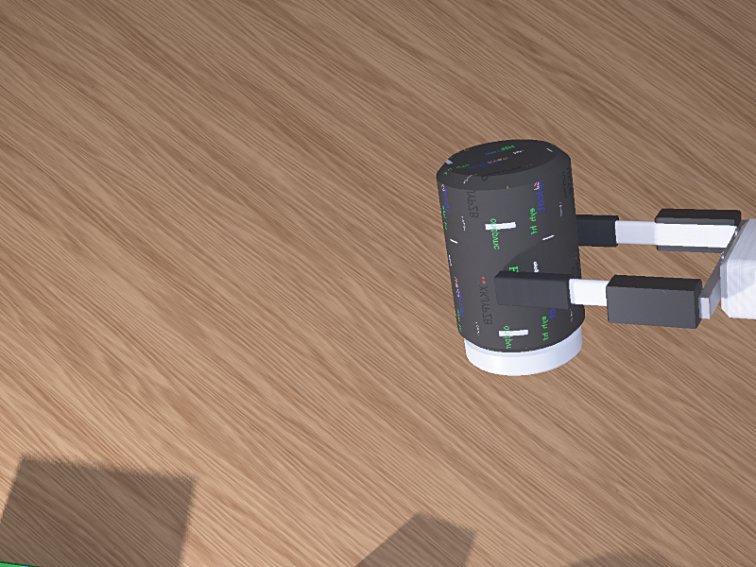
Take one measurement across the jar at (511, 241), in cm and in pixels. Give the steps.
True span ≈ 13.6 cm
Edges: (499, 140), (529, 374)
Apparent span = √((529 − 499)² + (374 − 140)²) = 236 px
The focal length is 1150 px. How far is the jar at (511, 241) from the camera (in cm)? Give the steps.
Distance = focal length × true span ÷ apparent span = 1150 × 13.6 ÷ 236 = 66.3 cm
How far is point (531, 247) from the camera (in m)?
0.63
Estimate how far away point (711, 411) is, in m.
0.94
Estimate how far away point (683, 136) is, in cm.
100.3
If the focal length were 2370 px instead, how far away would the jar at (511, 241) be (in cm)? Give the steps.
Distance = focal length × true span ÷ apparent span = 2370 × 13.6 ÷ 236 = 136.6 cm
